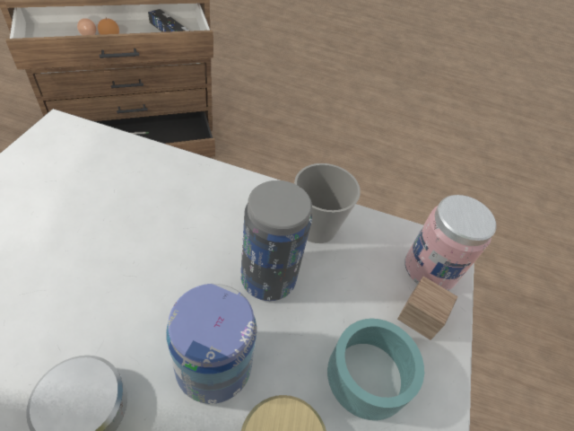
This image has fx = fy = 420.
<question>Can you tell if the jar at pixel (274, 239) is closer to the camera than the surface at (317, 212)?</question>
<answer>yes</answer>
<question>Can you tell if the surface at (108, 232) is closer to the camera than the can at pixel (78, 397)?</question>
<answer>no</answer>
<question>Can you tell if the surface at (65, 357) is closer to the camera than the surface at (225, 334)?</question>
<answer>no</answer>
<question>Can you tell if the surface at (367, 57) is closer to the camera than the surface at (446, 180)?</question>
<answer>no</answer>
